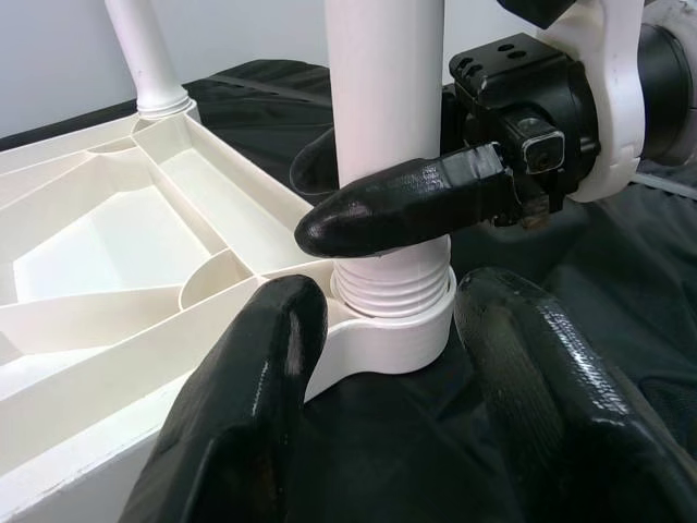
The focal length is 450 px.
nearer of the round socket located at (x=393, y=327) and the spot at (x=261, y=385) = the spot at (x=261, y=385)
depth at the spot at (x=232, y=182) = 27.9 cm
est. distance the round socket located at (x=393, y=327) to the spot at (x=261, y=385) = 10.4 cm
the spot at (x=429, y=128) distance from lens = 13.2 cm
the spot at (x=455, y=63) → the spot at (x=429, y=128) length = 3.0 cm
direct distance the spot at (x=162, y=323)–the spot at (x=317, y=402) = 7.1 cm
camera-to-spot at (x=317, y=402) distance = 18.0 cm
